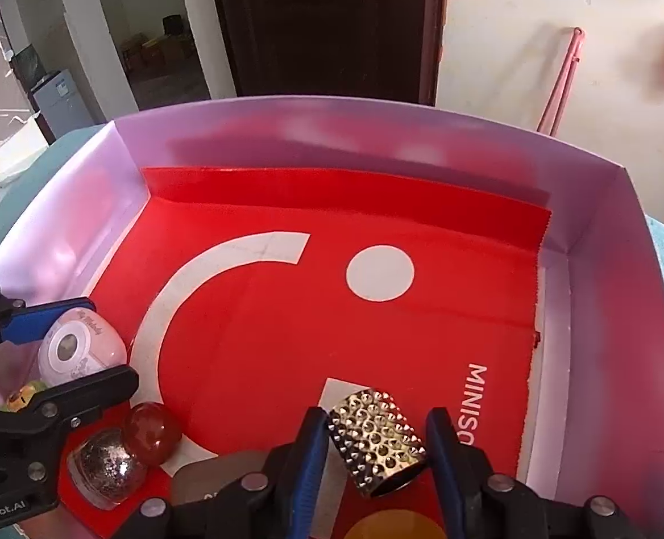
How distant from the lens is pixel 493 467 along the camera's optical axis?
0.104 m

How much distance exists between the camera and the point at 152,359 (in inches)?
6.08

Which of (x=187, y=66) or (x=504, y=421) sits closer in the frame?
(x=504, y=421)

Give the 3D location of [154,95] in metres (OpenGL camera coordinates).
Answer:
(-1.678, 1.684, -2.665)

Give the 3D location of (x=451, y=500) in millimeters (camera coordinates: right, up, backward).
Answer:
(28, -55, -66)

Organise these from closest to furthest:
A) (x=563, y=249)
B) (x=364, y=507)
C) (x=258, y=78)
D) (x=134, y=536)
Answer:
(x=134, y=536) < (x=364, y=507) < (x=563, y=249) < (x=258, y=78)

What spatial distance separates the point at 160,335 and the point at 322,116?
134 mm

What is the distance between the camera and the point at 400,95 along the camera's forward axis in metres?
0.777

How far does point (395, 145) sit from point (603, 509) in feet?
0.521

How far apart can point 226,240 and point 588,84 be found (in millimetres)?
1071

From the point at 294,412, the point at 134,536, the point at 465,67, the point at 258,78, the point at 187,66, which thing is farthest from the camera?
the point at 187,66

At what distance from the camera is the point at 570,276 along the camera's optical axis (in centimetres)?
14.6

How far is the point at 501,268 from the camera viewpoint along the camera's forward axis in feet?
0.502

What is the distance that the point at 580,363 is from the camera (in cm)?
11.4

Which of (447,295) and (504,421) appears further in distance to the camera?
(447,295)

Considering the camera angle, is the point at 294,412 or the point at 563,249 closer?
the point at 294,412

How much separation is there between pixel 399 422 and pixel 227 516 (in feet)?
0.191

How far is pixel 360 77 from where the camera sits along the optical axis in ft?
2.670

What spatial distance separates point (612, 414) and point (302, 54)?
105.8cm

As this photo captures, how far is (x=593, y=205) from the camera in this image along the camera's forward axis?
0.419 ft

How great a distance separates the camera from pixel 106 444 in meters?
0.104

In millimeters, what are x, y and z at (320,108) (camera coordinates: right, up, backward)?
(-7, 77, -154)

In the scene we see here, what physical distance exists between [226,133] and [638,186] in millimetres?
1278
